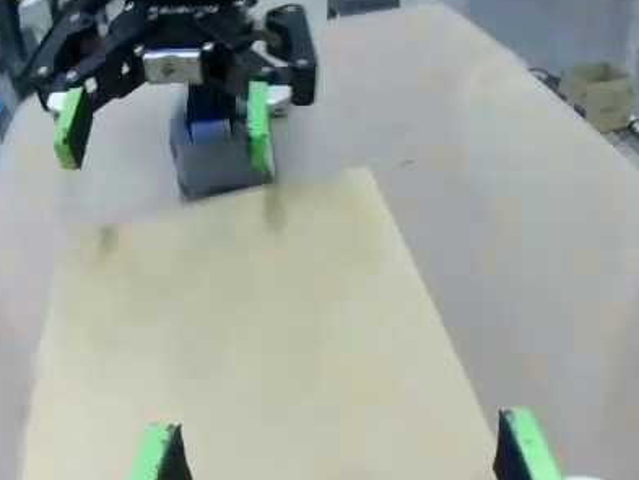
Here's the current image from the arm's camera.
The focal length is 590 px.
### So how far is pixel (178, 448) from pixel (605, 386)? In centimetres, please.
26.3cm

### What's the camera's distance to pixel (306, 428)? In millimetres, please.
215mm

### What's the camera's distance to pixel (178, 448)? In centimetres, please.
13.5cm

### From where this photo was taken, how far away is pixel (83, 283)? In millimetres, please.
293mm

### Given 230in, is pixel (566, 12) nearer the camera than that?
yep

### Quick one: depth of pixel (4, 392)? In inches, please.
13.8in

